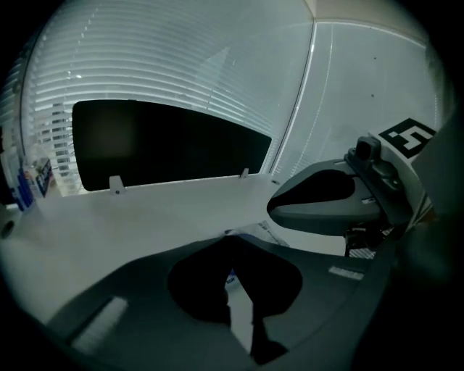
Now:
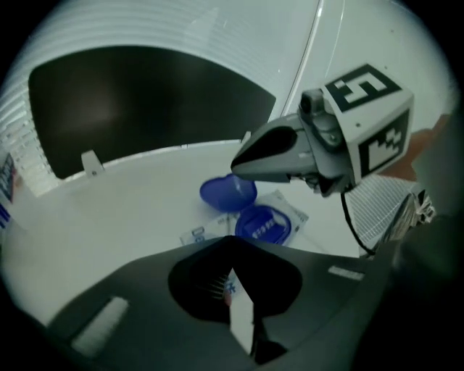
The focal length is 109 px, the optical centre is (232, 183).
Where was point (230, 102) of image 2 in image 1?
[232, 146]
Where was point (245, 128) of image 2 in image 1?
[244, 166]
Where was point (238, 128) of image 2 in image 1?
[238, 166]
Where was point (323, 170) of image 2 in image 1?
moved
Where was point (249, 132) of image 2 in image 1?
[246, 169]
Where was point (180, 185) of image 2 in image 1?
[186, 212]
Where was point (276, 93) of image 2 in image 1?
[273, 134]
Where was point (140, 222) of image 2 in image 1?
[153, 234]
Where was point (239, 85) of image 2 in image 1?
[239, 132]
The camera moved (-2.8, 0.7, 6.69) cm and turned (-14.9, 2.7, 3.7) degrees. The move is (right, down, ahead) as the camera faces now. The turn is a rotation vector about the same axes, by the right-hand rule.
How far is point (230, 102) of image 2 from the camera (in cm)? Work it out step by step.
Match in image 1: (232, 146)
Lens distortion: too large to triangulate
Estimated depth ≈ 29.8 cm
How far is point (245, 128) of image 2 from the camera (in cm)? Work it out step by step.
Match in image 1: (244, 166)
Lens distortion: small
With the camera's turn undone = (244, 166) rotated by (14.9, -2.7, -3.7) degrees = (237, 135)
Shift in x = 237 - 245 = -8 px, too small to triangulate
Estimated depth ≈ 42.0 cm
